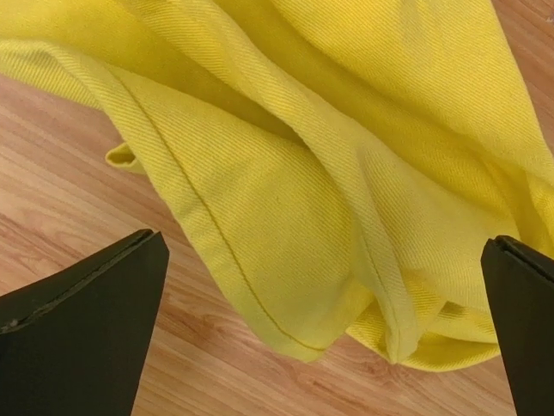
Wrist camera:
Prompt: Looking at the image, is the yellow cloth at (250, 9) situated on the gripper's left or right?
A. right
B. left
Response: B

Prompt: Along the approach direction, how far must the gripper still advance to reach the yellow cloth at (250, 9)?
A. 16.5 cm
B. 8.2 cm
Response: A

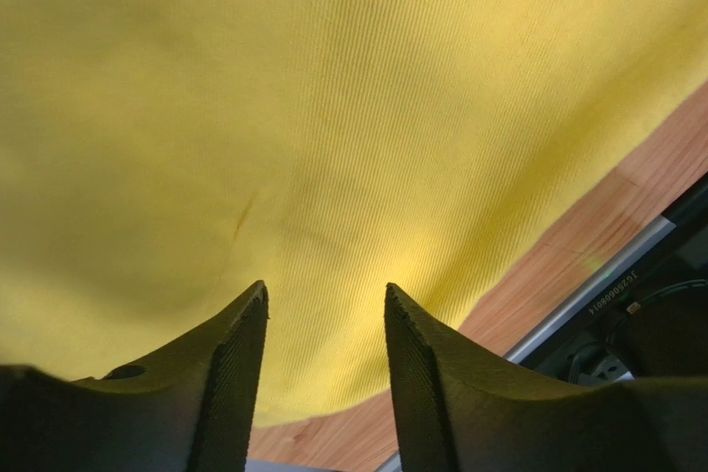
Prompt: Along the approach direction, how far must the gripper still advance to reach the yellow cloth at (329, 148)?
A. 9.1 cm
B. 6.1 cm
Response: B

